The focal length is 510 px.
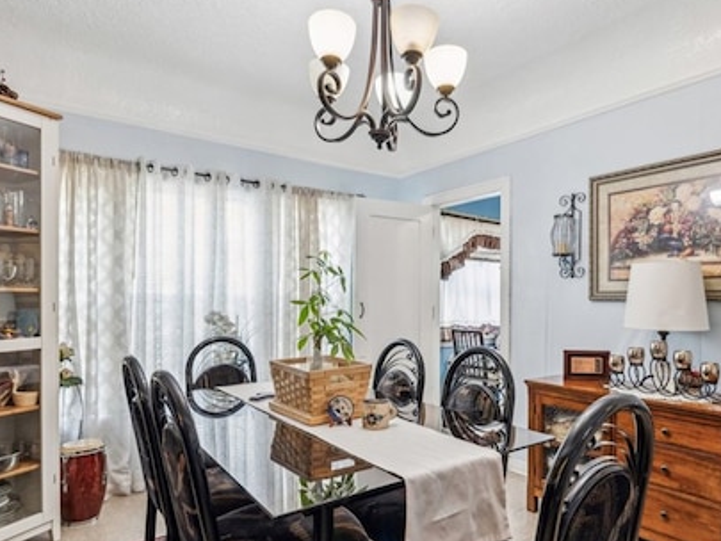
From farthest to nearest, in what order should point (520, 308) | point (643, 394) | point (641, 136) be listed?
point (520, 308) → point (641, 136) → point (643, 394)

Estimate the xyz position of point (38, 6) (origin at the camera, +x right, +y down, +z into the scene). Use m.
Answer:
(-1.64, -1.33, 2.81)

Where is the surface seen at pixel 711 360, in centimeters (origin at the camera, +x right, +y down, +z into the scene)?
(177, 46, 248)

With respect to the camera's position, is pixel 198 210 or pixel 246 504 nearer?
pixel 246 504

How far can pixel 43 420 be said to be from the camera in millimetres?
2552

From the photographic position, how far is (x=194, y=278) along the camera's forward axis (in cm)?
356

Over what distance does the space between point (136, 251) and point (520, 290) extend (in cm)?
256

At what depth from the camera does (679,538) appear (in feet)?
7.01

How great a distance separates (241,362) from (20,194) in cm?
138

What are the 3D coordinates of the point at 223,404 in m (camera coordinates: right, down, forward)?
(-0.60, 0.60, 2.26)

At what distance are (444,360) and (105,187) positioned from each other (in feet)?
14.6

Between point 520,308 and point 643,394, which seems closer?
point 643,394

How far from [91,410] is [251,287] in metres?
1.29

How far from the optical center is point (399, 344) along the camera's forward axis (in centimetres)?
248

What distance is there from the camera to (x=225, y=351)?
10.9 feet

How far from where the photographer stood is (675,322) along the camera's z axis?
2.30 metres

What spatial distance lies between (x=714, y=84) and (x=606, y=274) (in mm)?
1095

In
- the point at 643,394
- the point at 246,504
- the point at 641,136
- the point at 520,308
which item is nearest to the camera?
the point at 246,504

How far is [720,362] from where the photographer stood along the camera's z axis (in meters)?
2.46

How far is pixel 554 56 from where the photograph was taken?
3.22m

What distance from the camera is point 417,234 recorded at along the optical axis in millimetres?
4367

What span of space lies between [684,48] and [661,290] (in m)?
1.33

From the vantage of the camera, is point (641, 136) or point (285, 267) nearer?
point (641, 136)
